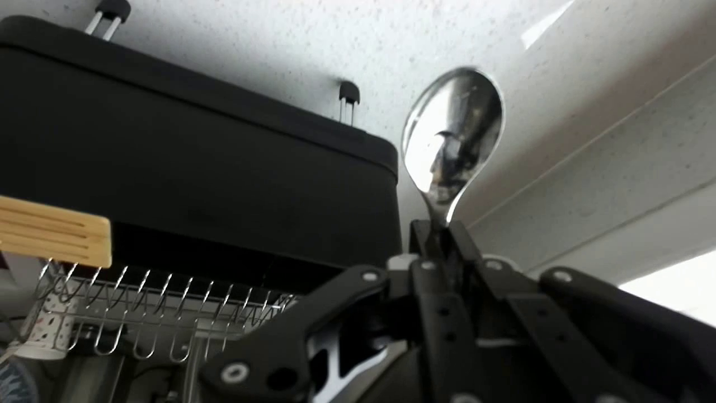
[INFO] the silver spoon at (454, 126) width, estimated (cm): 3.7
